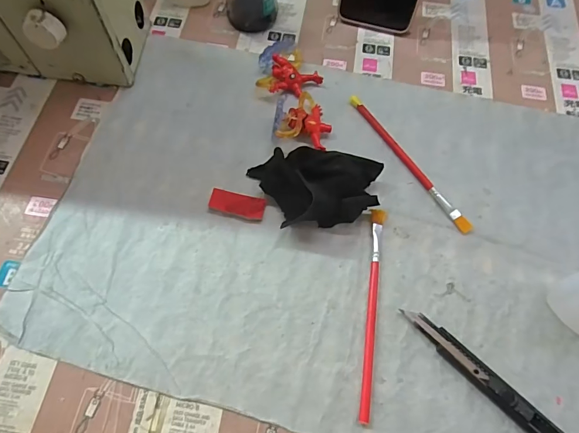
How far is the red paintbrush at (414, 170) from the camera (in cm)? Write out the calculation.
Edges: (350, 99), (470, 232)
True span across the line of sight ≈ 15.2 cm
Apparent span = sqrt((470 - 350)^2 + (232 - 99)^2) = 179 px
Focal length ≈ 380 px
Depth = focal length * true span / apparent span = 380 * 15.2 / 179 = 32.3 cm
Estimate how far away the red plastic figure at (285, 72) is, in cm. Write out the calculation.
Edges: (256, 82), (322, 81)
True span across the line of sight ≈ 6.1 cm
Apparent span = sqrt((322 - 256)^2 + (82 - 81)^2) = 66 px
Depth = focal length * true span / apparent span = 380 * 6.1 / 66 = 35.1 cm
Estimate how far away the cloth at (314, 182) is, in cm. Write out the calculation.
Edges: (246, 171), (382, 171)
True span across the line of sight ≈ 10.5 cm
Apparent span = 382 - 246 = 136 px
Depth = focal length * true span / apparent span = 380 * 10.5 / 136 = 29.3 cm
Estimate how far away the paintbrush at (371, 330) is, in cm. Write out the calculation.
Edges: (379, 210), (365, 425)
True span across the line of sight ≈ 15.5 cm
Apparent span = sqrt((379 - 365)^2 + (425 - 210)^2) = 215 px
Depth = focal length * true span / apparent span = 380 * 15.5 / 215 = 27.4 cm
